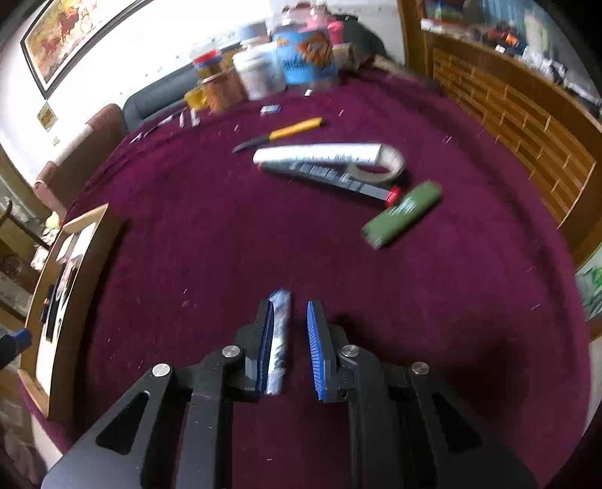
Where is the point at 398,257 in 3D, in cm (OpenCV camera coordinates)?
(7.7, 0.7, 15.1)

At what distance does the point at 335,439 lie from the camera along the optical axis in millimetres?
97

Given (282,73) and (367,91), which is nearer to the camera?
(367,91)

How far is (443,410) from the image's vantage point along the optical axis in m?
0.047

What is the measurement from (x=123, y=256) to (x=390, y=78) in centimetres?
46.9

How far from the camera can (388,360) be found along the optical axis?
0.116 metres

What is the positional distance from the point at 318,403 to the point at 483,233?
0.576 ft

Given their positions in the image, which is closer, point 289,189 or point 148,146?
point 289,189

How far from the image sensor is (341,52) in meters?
0.324

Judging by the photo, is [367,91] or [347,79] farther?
[347,79]

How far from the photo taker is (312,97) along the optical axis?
0.330 meters

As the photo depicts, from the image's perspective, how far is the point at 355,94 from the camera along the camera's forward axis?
0.303 meters

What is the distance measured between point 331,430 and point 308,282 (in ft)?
0.328

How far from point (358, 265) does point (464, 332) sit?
0.090 m

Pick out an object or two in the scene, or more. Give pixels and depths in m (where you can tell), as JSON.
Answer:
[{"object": "green lighter", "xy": [402, 212], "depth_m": 0.154}, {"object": "small silvery wrapped stick", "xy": [278, 338]}]

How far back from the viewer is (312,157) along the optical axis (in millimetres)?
195

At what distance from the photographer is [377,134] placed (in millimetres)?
235

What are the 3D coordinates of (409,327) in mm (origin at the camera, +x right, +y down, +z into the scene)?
(75, 50, 124)
